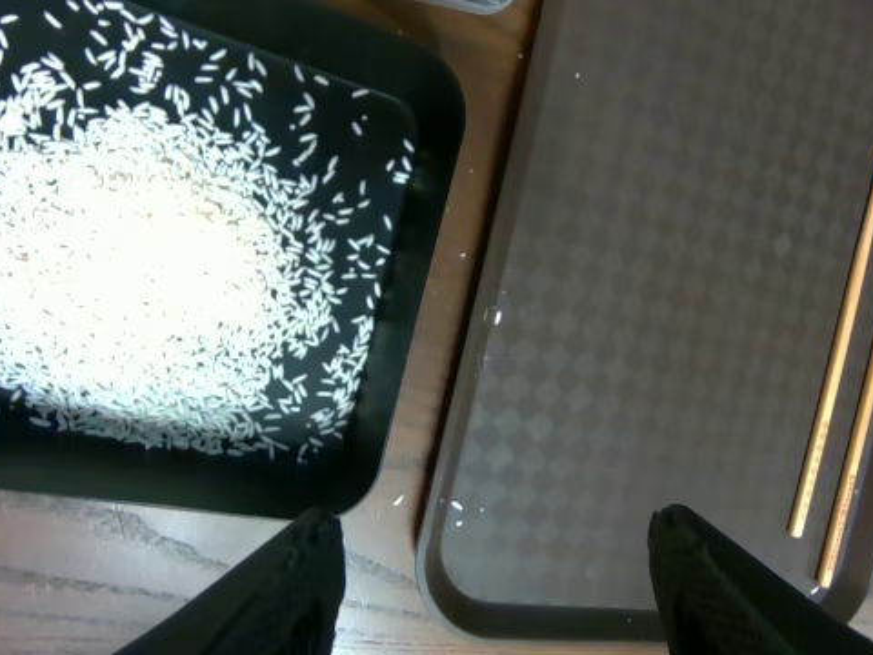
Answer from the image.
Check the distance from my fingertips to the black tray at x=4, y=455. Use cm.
20.9 cm.
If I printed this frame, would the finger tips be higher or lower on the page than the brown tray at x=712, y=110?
Lower.
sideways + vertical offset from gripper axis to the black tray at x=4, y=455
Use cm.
Left by 17.5 cm; down by 6.1 cm.
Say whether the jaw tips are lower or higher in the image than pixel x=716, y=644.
Higher.
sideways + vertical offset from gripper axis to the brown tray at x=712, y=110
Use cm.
Right by 11.6 cm; up by 3.9 cm.
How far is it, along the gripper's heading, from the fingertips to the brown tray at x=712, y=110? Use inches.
10.1 in.
